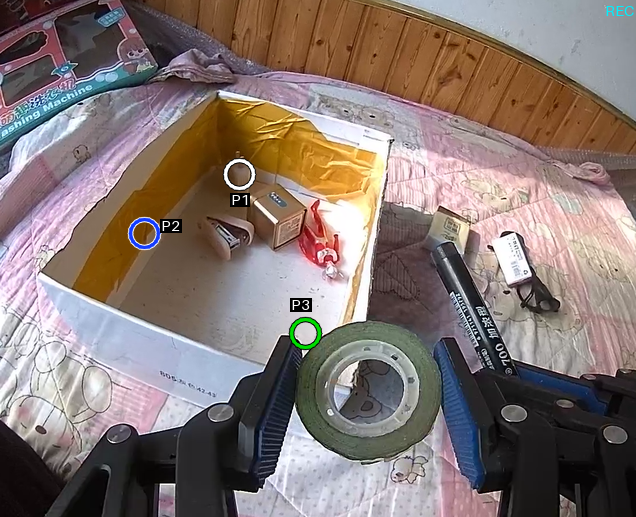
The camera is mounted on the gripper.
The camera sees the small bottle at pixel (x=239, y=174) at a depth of 0.424 m.
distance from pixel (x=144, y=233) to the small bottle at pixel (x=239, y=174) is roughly 0.142 m
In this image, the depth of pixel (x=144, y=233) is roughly 0.339 m.
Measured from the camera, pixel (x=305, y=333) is 0.343 m away.
